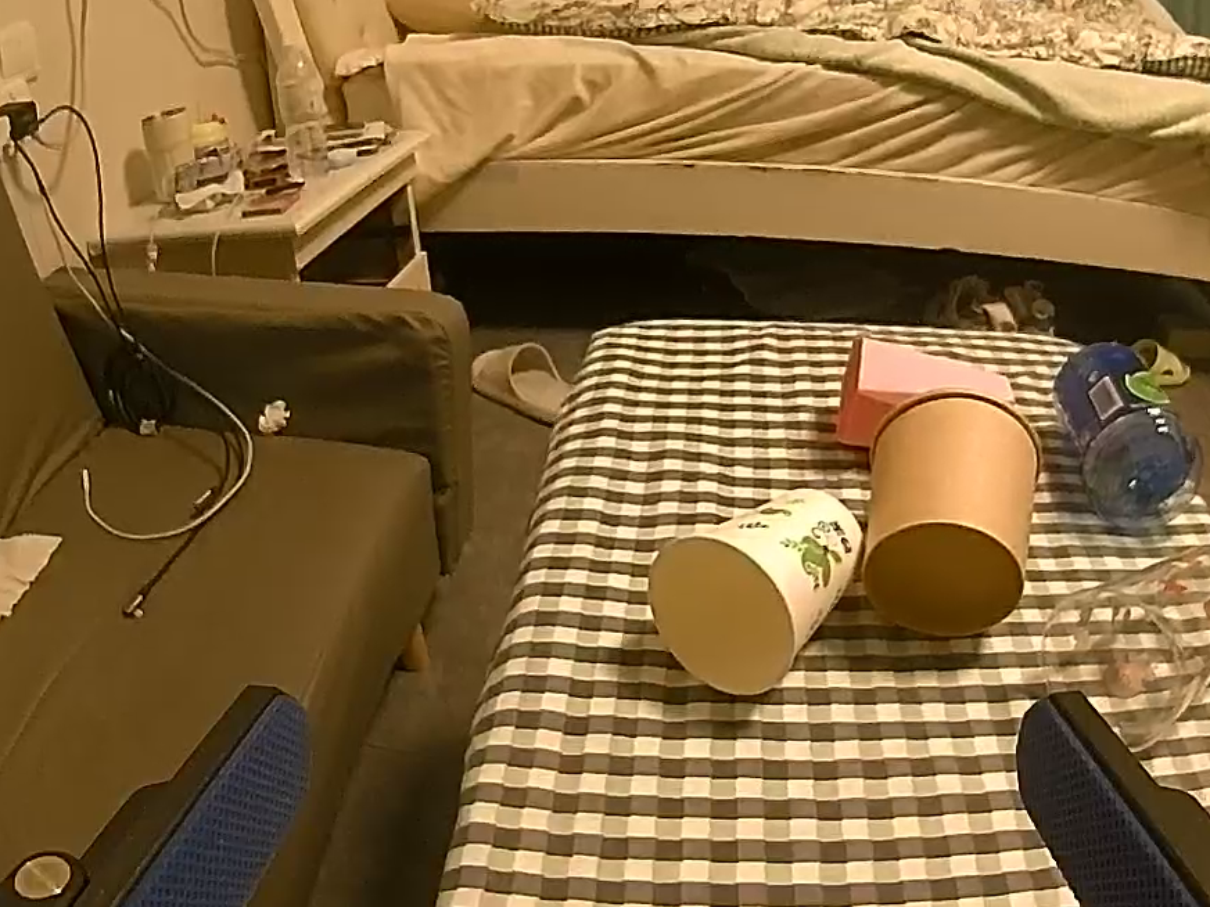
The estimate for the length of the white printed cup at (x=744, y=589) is 9.3cm.
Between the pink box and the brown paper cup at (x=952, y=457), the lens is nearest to the brown paper cup.
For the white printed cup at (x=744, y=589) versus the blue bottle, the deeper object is the blue bottle.
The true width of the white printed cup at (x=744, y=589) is 6.2cm.
